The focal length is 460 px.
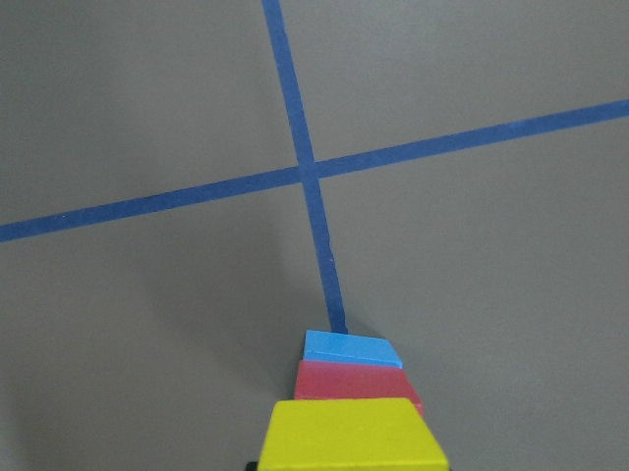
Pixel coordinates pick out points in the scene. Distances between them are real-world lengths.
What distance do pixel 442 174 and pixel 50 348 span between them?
257 mm

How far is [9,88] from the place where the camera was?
0.269 meters

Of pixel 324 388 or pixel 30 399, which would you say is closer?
pixel 324 388

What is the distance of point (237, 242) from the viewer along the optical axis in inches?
10.69

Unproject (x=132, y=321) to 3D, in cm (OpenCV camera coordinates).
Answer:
(-10.9, 5.0, 27.3)

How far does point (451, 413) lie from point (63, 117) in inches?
11.48

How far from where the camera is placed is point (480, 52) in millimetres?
269

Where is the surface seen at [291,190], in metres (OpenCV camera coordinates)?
(-0.014, -0.028, 0.271)

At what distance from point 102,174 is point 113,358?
0.111 m

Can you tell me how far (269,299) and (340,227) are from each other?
0.061 metres

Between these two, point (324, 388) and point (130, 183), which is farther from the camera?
point (130, 183)

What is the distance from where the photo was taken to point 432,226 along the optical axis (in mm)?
272

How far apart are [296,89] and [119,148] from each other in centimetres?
11.0

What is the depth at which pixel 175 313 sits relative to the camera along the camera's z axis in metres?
0.273

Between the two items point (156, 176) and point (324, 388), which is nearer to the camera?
point (324, 388)

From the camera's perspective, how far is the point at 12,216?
27.1 centimetres

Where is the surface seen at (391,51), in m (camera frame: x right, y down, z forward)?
(0.045, -0.110, 0.268)

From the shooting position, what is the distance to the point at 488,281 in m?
0.273

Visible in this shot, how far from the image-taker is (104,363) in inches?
10.76

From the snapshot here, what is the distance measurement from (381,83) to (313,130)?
0.049 m

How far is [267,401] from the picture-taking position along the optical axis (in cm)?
27.4
